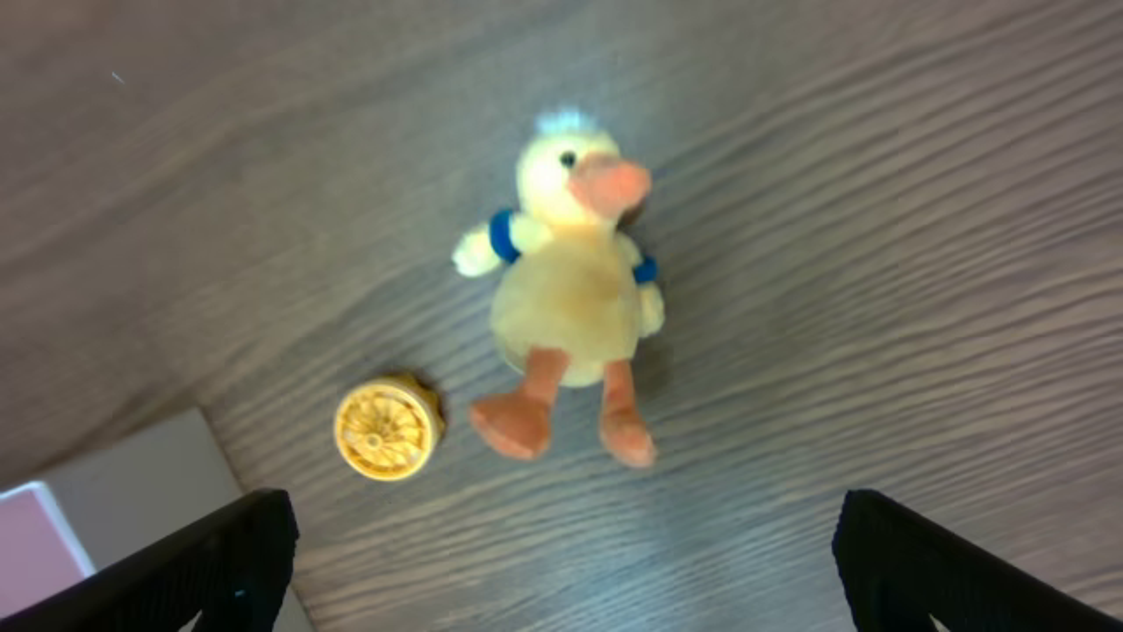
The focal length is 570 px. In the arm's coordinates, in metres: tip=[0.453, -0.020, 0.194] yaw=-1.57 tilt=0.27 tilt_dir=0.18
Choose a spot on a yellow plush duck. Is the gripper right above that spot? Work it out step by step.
Yellow plush duck: at (579, 301)
Where the gripper would land: (574, 348)
Offset right in the picture ≈ 0.002 m
Offset up in the picture ≈ 0.018 m
Picture right, in the arm's axes = (cos(yaw), sin(yaw)) = (cos(-1.57), sin(-1.57)) = (0.001, -1.000)
Picture up, in the arm's axes = (-sin(yaw), cos(yaw)) = (1.000, 0.001)
Move = offset right * picture right + offset up * picture up = 0.002 * (0.001, -1.000) + 0.018 * (1.000, 0.001) = (0.018, -0.002) m
Goal = tip + move = (0.453, -0.020) + (0.018, -0.002) = (0.471, -0.022) m
Distance to move = sqrt(0.018^2 + (-0.002)^2) = 0.018 m
Lined up (within 0.02 m)? 0.018 < 0.02, so yes
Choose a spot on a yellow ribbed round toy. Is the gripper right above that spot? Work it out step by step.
Yellow ribbed round toy: at (388, 418)
Where the gripper would land: (574, 348)
Offset right in the picture ≈ -0.093 m
Offset up in the picture ≈ -0.048 m
Picture right, in the arm's axes = (cos(yaw), sin(yaw)) = (cos(-1.57), sin(-1.57)) = (0.001, -1.000)
Picture up, in the arm's axes = (-sin(yaw), cos(yaw)) = (1.000, 0.001)
Move = offset right * picture right + offset up * picture up = -0.093 * (0.001, -1.000) + (-0.048) * (1.000, 0.001) = (-0.048, 0.093) m
Goal = tip + move = (0.453, -0.020) + (-0.048, 0.093) = (0.405, 0.073) m
Distance to move = sqrt((-0.048)^2 + 0.093^2) = 0.105 m
Lined up (within 0.02 m)? 0.105 >= 0.02, so no
